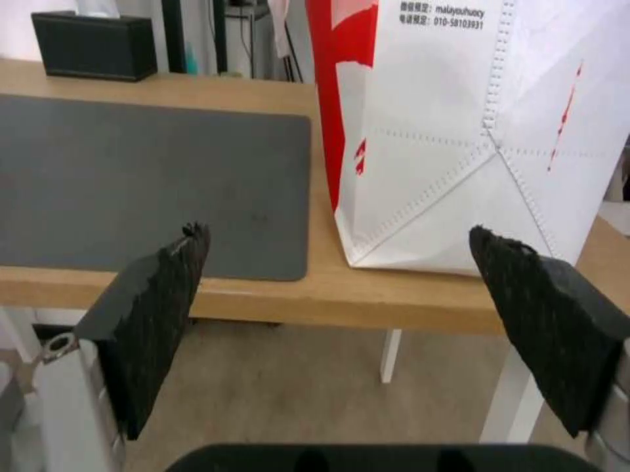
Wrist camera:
Give the depth of pixel 462,372 relative to the camera. I need it in millimetres. Answer in JSON.

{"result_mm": 1316}

Give the depth of pixel 142,373 relative to the camera. I need it in millimetres. Answer in JSON.

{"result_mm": 84}

Give the depth of pixel 220,375 relative to the camera. I need it in millimetres. Answer in JSON.

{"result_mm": 1203}

Give the depth of pixel 26,40 relative to the camera. I need it in millimetres. Answer in JSON.

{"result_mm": 822}

Give the depth of pixel 184,134 relative to the camera. I need it in millimetres. Answer in JSON.

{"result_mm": 527}

Give the depth of pixel 241,416 relative to the camera. I need it in millimetres. Answer in JSON.

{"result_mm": 1104}

